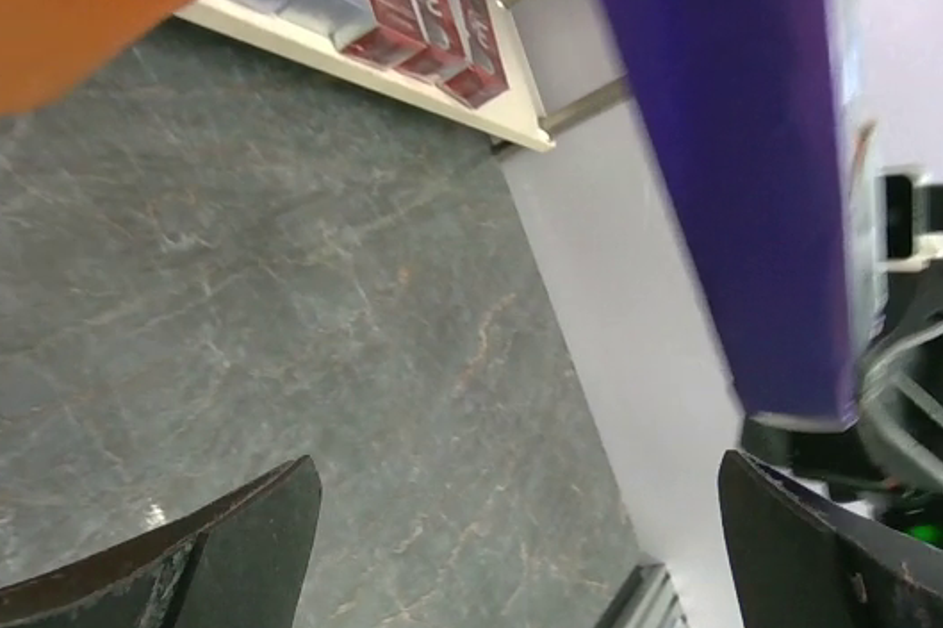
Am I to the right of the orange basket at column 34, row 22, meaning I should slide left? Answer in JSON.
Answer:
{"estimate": true}
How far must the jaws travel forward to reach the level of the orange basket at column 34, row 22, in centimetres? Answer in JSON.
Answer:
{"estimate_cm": 17.8}
